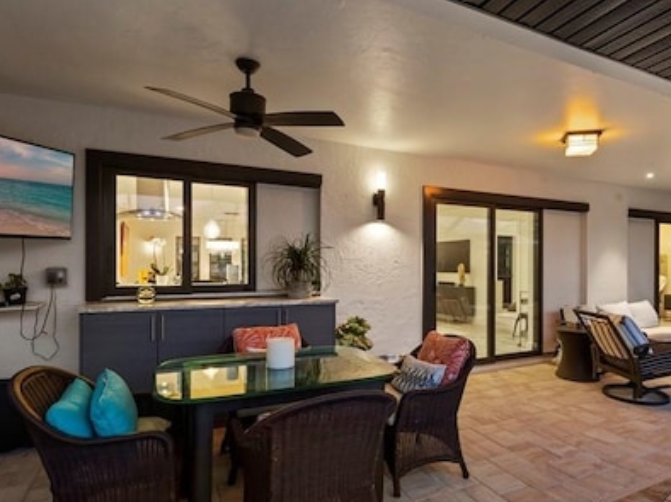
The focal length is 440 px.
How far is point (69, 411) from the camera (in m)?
1.996
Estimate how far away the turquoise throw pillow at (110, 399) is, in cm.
207.8
